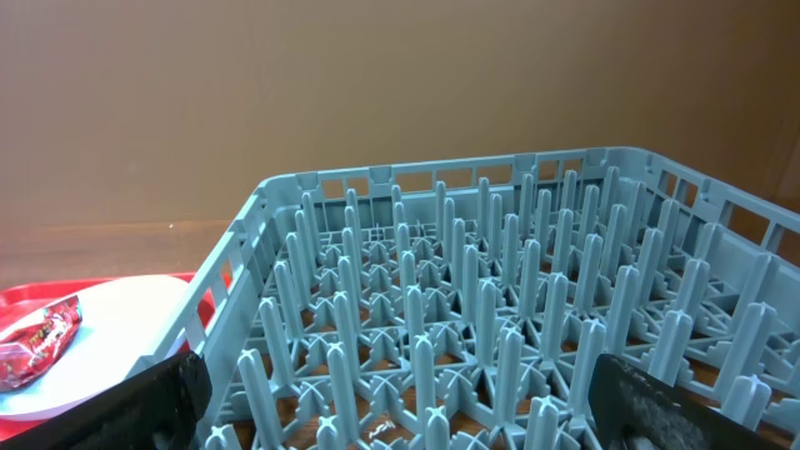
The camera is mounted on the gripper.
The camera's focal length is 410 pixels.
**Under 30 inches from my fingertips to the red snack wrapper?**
Yep.

